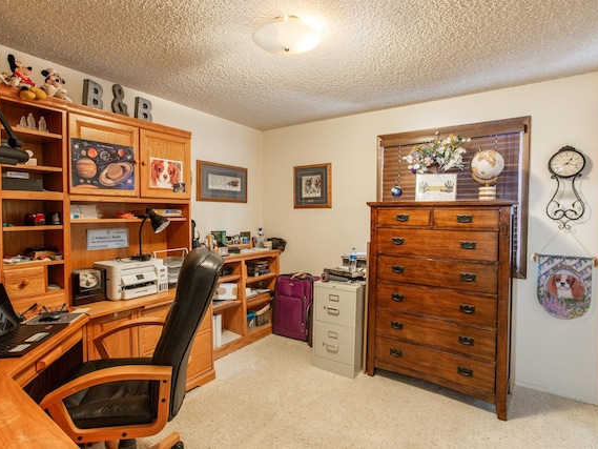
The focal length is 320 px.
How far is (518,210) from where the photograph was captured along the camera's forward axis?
2671 mm

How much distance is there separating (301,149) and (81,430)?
3210mm

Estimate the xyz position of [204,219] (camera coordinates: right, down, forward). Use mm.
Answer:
(-1005, -57, 3405)

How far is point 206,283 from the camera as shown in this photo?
137 cm

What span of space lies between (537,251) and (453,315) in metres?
0.90

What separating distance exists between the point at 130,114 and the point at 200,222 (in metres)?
1.19

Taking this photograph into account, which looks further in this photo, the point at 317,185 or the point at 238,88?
the point at 317,185

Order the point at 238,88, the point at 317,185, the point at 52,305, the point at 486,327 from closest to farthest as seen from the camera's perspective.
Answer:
the point at 52,305
the point at 486,327
the point at 238,88
the point at 317,185

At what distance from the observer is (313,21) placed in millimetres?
1764

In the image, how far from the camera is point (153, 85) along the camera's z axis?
2.63 m

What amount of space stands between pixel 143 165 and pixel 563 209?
3174mm

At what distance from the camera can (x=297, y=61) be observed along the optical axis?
2.24 metres

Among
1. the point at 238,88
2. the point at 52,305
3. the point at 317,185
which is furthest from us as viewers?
the point at 317,185

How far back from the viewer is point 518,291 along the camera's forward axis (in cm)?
270

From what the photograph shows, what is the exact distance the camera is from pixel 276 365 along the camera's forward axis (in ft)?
9.56

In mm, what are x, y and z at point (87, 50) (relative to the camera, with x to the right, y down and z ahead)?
(-1359, -1115, 2043)

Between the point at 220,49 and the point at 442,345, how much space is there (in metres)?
2.58

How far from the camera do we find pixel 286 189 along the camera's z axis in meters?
3.96

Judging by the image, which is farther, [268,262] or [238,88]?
[268,262]

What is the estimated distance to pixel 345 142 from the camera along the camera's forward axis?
139 inches

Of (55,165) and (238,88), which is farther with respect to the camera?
(238,88)

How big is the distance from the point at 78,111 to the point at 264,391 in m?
2.34

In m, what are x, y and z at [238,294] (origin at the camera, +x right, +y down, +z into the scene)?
(-0.63, 0.73, 3.34)
